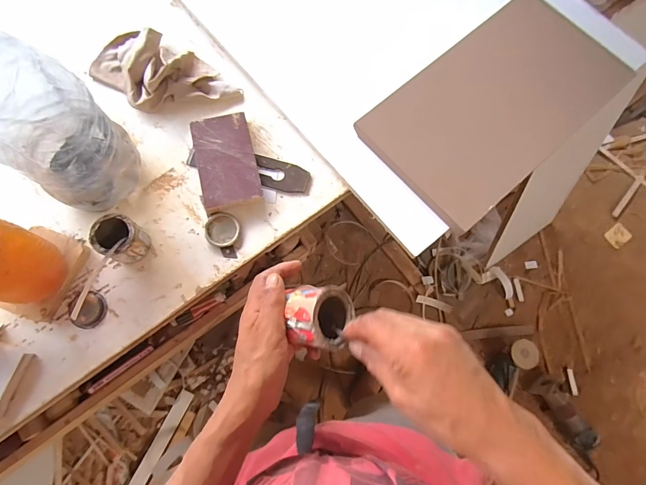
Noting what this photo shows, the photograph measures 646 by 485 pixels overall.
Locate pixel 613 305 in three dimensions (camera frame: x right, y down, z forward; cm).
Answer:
(98.7, 21.7, 137.2)

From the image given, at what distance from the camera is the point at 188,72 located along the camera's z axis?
0.534 metres

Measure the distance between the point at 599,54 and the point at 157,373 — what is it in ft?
3.998

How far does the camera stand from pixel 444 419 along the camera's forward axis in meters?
0.245

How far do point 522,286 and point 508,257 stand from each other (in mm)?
109

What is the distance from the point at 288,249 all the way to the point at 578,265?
46.59 inches

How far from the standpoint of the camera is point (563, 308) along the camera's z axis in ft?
4.444

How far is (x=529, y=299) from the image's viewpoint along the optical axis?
1.354m

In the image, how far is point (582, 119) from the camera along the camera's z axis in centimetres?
56.3

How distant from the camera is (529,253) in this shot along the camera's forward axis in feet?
4.554

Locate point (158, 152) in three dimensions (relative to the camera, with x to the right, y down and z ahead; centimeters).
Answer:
(-24.0, -13.1, 50.9)

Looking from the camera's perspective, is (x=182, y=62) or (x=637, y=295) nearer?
(x=182, y=62)

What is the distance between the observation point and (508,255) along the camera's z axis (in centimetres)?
137.5

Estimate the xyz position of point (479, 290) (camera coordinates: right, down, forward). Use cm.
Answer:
(52.9, 16.3, 132.3)

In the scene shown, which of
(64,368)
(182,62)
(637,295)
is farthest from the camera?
(637,295)

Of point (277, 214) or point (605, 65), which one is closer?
point (277, 214)

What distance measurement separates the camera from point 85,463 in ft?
3.353

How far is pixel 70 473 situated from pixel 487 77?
1426 millimetres

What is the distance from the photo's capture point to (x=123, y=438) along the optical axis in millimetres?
1036

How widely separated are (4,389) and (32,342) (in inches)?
2.21

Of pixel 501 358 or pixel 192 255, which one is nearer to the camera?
pixel 192 255

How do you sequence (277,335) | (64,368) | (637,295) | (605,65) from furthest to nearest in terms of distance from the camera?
(637,295) → (605,65) → (64,368) → (277,335)

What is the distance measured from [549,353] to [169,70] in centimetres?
141.3
